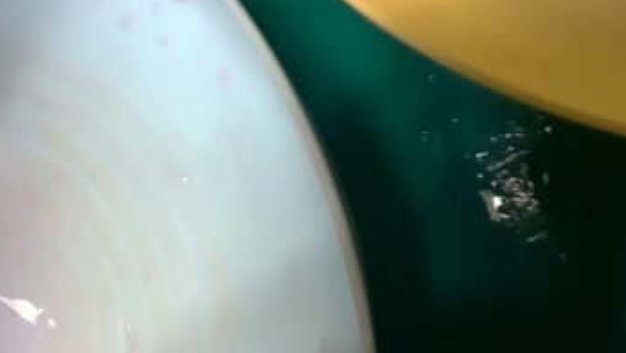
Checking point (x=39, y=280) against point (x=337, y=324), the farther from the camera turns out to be point (x=39, y=280).
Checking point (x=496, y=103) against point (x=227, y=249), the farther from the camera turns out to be point (x=227, y=249).
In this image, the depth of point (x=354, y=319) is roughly 10 cm.
